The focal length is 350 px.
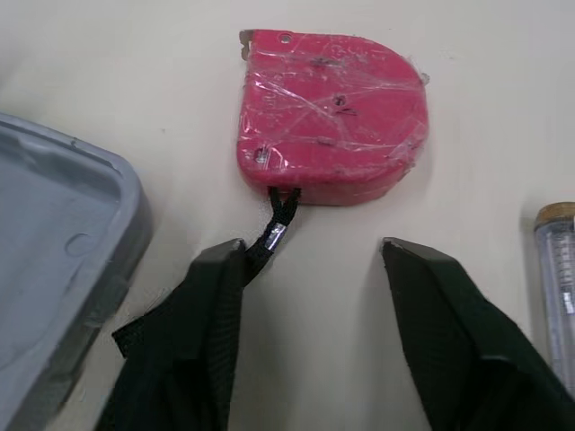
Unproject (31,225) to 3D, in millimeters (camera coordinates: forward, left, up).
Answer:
(101, 74, -2)

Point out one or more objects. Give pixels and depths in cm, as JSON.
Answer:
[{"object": "red tape measure", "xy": [332, 118], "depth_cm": 10.4}]

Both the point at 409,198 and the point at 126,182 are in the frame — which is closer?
the point at 126,182

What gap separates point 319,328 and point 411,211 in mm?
46

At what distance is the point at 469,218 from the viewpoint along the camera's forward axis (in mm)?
109

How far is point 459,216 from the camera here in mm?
109

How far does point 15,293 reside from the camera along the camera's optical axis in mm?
93

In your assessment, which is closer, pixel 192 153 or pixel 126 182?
pixel 126 182

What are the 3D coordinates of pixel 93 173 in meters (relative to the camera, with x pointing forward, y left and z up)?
(0.093, 0.052, 0.012)

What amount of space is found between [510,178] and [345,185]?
6.0cm

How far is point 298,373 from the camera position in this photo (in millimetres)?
90

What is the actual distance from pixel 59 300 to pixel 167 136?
60 millimetres

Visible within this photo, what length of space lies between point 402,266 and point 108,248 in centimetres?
7.5

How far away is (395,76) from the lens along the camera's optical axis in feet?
0.358

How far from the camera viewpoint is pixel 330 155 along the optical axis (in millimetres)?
98

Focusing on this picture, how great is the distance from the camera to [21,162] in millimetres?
106

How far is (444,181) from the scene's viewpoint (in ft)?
0.376
